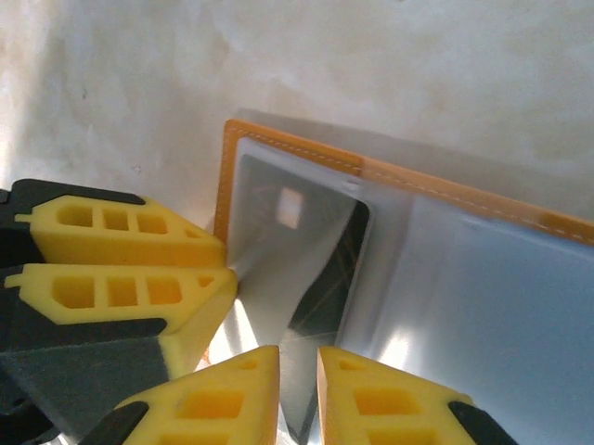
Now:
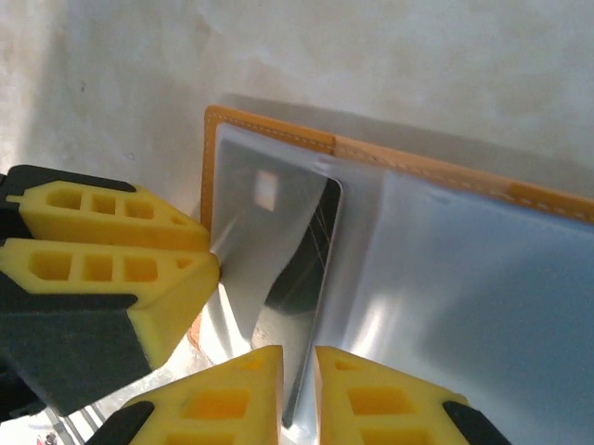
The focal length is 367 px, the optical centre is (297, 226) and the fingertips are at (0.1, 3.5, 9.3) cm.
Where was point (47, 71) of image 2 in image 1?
[44, 75]
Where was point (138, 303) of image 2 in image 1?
[168, 328]
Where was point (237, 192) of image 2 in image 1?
[258, 208]
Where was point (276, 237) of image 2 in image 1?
[300, 256]
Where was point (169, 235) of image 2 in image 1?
[184, 250]
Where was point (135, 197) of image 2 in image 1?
[147, 211]
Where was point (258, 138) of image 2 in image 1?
[282, 155]
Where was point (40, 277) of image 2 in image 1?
[65, 306]
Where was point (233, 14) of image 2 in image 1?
[254, 34]
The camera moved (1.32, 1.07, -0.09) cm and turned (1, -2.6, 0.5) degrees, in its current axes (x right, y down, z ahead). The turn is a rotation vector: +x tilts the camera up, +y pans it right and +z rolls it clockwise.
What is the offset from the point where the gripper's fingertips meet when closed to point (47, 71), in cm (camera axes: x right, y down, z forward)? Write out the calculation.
In image 1: (44, 75)
Lens distortion: small
Without the rotation = (44, 75) rotated by (-1, 2.6, -0.5) degrees = (68, 89)
Parallax in x = 68 - 47 = 21 px
Pixels from centre = 68 - 297 = -229 px
Depth = (focal length · move right - pixels from centre · move ahead) / parallax = (367 · 1.32 - (-229) · (-0.09)) / 21 = (484.44 - 20.61) / 21 = 463.83 / 21 = 22.1 cm
Right of the camera ≈ -15.3 cm
Down from the camera ≈ -9.4 cm
From the fingertips = (right, down, depth) - fingertips = (-15.3, -9.4, 22.1) - (0.1, 3.5, 9.3) = (-15.4, -12.9, 12.8) cm
Would closing now pinch that exact spot? no
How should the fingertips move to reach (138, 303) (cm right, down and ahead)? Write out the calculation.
In image 1: (168, 328)
Lens distortion: small
Without the rotation = (168, 328) rotated by (-1, 2.6, -0.5) degrees = (187, 334)
Parallax in x = 187 - 138 = 49 px
Pixels from centre = 187 - 297 = -110 px
Depth = (focal length · move right - pixels from centre · move ahead) / parallax = (367 · 1.32 - (-110) · (-0.09)) / 49 = (484.44 - 9.9) / 49 = 474.54 / 49 = 9.7 cm
Right of the camera = (x - centre x) · depth / focal length = (138 - 297) · 9.7 / 367 = -4.2 cm
Down from the camera = (y - centre y) · depth / focal length = (303 - 226) · 9.7 / 367 = 2.0 cm
From the fingertips = (right, down, depth) - fingertips = (-4.2, 2.0, 9.7) - (0.1, 3.5, 9.3) = (-4.3, -1.5, 0.4) cm
Would closing now pinch that exact spot? maybe
